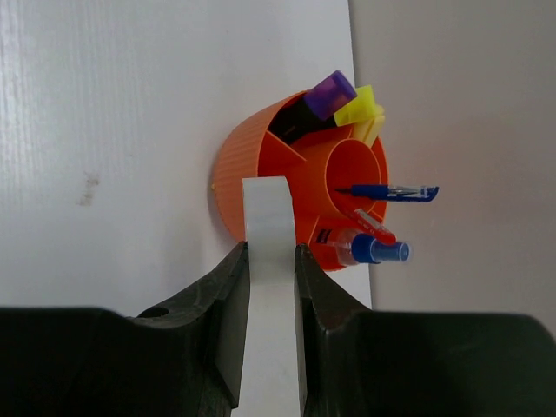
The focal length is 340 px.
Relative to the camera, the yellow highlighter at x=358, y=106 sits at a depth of 27.0 centimetres.
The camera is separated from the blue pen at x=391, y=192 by 26.2 centimetres.
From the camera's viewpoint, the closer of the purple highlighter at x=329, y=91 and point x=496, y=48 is the purple highlighter at x=329, y=91.
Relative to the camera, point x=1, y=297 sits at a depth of 22.8 centimetres.
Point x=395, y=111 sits 39.7 centimetres from the camera.
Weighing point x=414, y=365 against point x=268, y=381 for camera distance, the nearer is point x=414, y=365.
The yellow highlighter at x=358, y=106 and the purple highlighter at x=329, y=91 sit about 3.2 centimetres from each other.
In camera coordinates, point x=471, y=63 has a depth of 32.1 centimetres.
